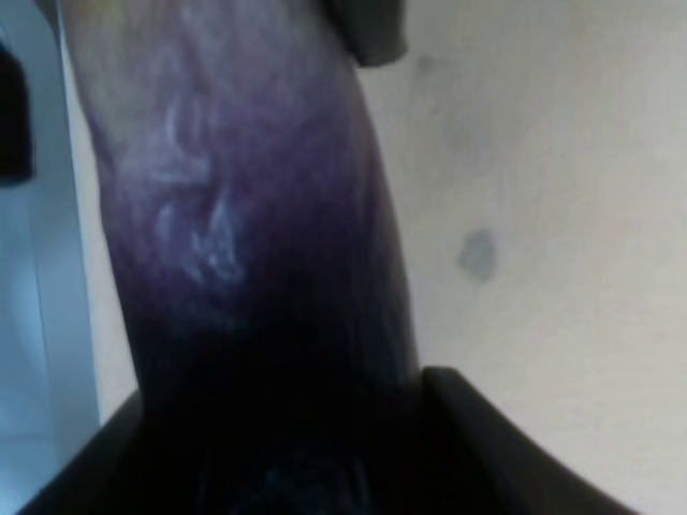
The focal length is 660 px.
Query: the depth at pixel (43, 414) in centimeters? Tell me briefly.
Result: Somewhere near 49.3 centimeters.
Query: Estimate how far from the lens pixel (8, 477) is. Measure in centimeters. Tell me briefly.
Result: Roughly 49.6 centimeters.
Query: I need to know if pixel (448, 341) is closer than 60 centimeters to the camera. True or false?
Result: true
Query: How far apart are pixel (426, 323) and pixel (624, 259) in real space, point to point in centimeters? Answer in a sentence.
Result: My estimate is 9.9 centimeters.
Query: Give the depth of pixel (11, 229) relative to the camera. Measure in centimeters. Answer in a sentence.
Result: It's roughly 47.8 centimeters from the lens.
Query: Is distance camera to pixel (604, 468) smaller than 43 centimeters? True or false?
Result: true
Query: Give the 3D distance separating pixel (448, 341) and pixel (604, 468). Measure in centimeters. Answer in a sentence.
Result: My estimate is 10.0 centimeters.
